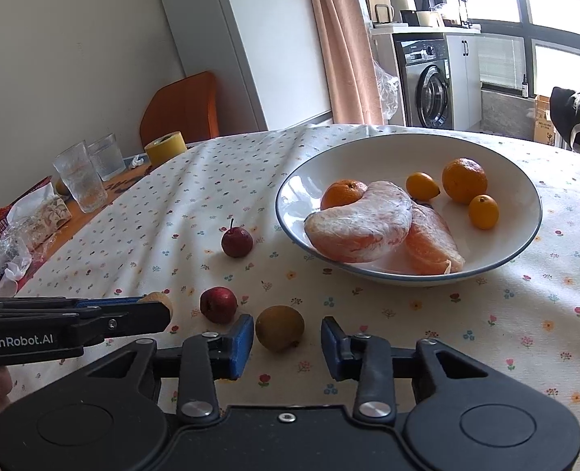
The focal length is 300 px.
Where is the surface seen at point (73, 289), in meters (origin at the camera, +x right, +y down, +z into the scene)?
(-0.244, 0.058, 0.273)

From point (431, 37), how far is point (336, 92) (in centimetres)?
95.0

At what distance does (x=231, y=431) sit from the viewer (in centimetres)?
4.9

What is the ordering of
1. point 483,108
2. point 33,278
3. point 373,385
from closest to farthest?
point 373,385, point 33,278, point 483,108

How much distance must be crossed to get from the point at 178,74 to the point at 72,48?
542 mm

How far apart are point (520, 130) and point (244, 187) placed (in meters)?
2.636

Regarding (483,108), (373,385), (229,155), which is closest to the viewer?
(373,385)

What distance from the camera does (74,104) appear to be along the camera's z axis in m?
0.957

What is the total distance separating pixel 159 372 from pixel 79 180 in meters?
0.513

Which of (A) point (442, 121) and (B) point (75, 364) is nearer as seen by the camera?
(B) point (75, 364)

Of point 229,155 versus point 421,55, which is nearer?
point 229,155

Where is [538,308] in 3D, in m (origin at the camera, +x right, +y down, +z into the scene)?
(0.151, 0.042, 0.134)

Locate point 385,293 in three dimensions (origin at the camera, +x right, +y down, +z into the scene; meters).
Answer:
(0.060, 0.036, 0.180)

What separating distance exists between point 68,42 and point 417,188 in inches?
56.77

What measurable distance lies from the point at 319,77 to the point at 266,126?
12.43 inches

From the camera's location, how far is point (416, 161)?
10.71 inches

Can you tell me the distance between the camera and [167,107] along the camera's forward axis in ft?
3.756

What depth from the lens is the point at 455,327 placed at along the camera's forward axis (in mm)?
148

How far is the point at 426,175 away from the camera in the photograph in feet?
0.767

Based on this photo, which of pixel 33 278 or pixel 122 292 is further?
pixel 33 278

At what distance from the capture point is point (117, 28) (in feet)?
3.093

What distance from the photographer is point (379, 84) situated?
1.208 m

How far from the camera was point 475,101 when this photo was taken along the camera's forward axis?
1950 mm
